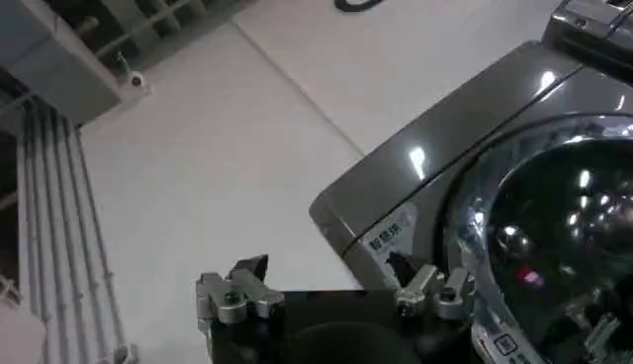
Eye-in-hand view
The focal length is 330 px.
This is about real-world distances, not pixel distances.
Euclidean point (130, 223)–point (169, 41): 1.75m.
farther of point (92, 290) and point (135, 56): Point (135, 56).
closer: point (175, 230) or point (185, 60): Point (175, 230).
point (130, 223) camera depth: 1.78m.
distance from camera to point (169, 41): 2.75m.
